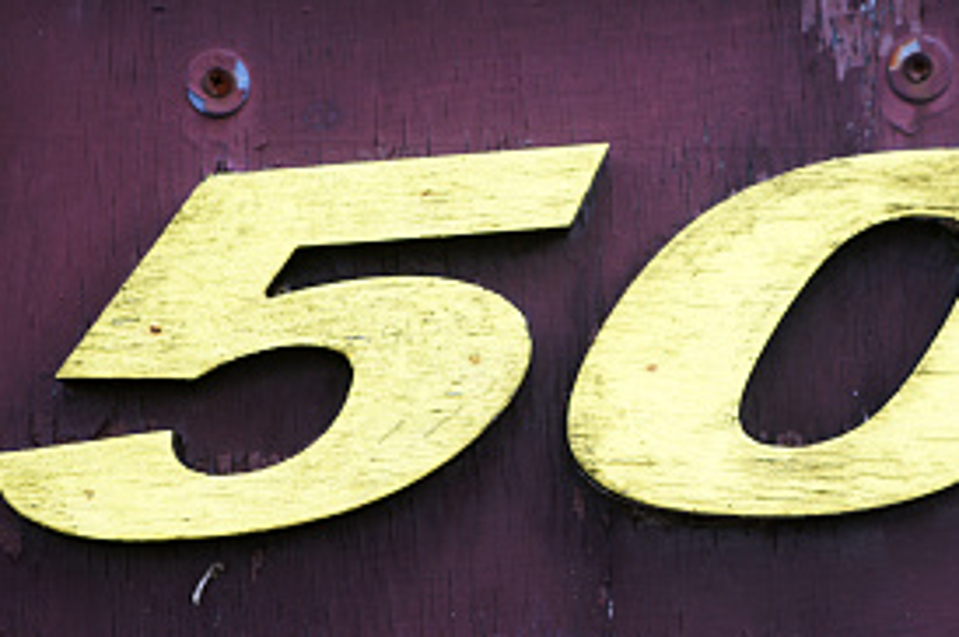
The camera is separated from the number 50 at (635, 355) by 0.53 meters.
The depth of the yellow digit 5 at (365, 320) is 0.53 meters.
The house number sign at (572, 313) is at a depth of 0.53 meters.
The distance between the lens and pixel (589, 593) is 0.53 meters.
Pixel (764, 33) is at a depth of 0.54 meters.
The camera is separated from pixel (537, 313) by 0.53 meters.
